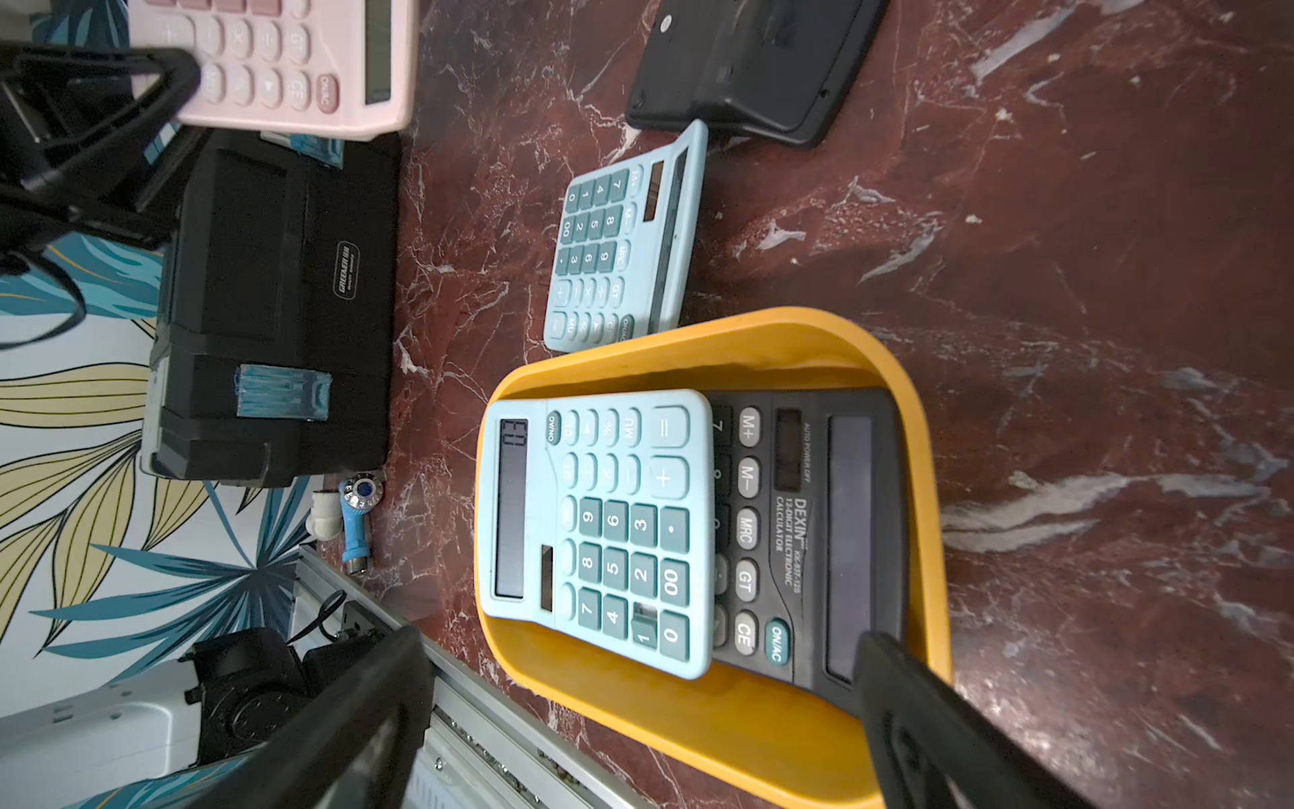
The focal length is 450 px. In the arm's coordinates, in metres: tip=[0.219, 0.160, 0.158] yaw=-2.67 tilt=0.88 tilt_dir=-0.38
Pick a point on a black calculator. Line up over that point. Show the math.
Black calculator: pixel (804, 524)
Where the gripper would land: (817, 569)
Error right in the picture ~ -0.004 m
Error up in the picture ~ 0.016 m
Picture right, in the arm's axes = (cos(yaw), sin(yaw)) = (cos(-2.67), sin(-2.67)) = (-0.891, -0.454)
Picture up, in the arm's axes = (-sin(yaw), cos(yaw)) = (0.454, -0.891)
Move = error right * picture right + error up * picture up = -0.004 * (-0.891, -0.454) + 0.016 * (0.454, -0.891) = (0.011, -0.012) m
New position = tip + move = (0.219, 0.160) + (0.011, -0.012) = (0.230, 0.148) m
Length of the move = sqrt(0.011**2 + (-0.012)**2) = 0.016 m
Already lined up (within 0.02 m)? 0.016 < 0.02, so yes
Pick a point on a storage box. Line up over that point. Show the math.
Storage box: pixel (701, 337)
Where the gripper would land: (817, 569)
Error right in the picture ~ -0.032 m
Error up in the picture ~ 0.088 m
Picture right, in the arm's axes = (cos(yaw), sin(yaw)) = (cos(-2.67), sin(-2.67)) = (-0.891, -0.454)
Picture up, in the arm's axes = (-sin(yaw), cos(yaw)) = (0.454, -0.891)
Move = error right * picture right + error up * picture up = -0.032 * (-0.891, -0.454) + 0.088 * (0.454, -0.891) = (0.068, -0.064) m
New position = tip + move = (0.219, 0.160) + (0.068, -0.064) = (0.287, 0.096) m
Length of the move = sqrt(0.068**2 + (-0.064)**2) = 0.093 m
Already lined up (within 0.02 m)? 0.093 >= 0.02, so no
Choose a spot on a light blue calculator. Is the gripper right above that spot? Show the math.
Light blue calculator: pixel (602, 524)
Where the gripper would land: (817, 569)
Error right in the picture ~ -0.100 m
Error up in the picture ~ 0.011 m
Picture right, in the arm's axes = (cos(yaw), sin(yaw)) = (cos(-2.67), sin(-2.67)) = (-0.891, -0.454)
Picture up, in the arm's axes = (-sin(yaw), cos(yaw)) = (0.454, -0.891)
Move = error right * picture right + error up * picture up = -0.100 * (-0.891, -0.454) + 0.011 * (0.454, -0.891) = (0.094, 0.036) m
New position = tip + move = (0.219, 0.160) + (0.094, 0.036) = (0.313, 0.196) m
Length of the move = sqrt(0.094**2 + 0.036**2) = 0.101 m
Lined up (within 0.02 m)? 0.101 >= 0.02, so no
